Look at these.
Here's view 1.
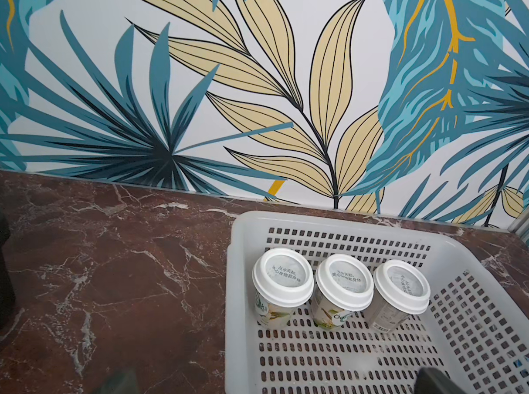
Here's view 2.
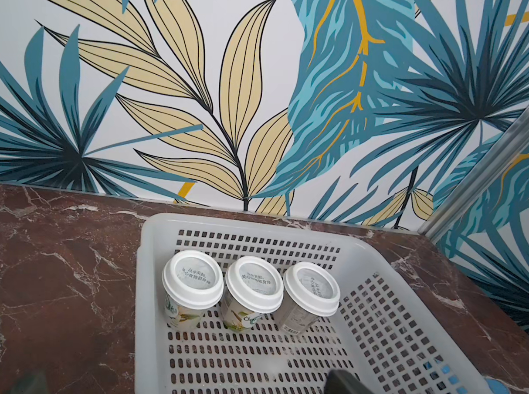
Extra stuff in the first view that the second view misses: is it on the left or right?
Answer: Left.
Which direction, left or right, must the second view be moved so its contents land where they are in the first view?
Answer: Right.
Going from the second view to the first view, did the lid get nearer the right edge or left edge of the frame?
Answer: Right edge.
